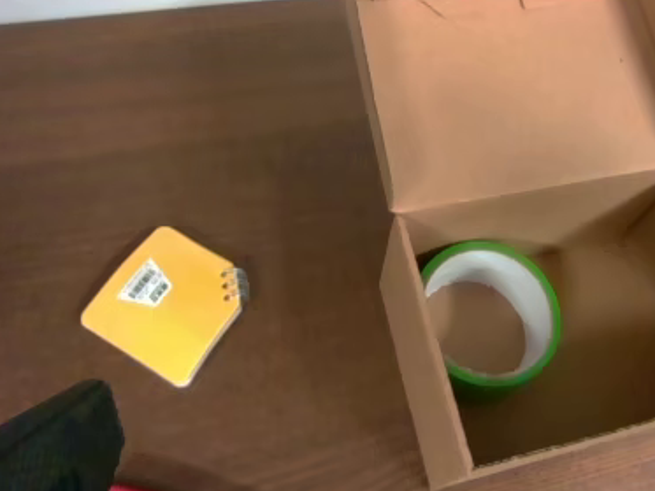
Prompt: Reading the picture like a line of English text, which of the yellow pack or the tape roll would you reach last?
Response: the tape roll

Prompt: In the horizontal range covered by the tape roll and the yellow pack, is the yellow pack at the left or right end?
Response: left

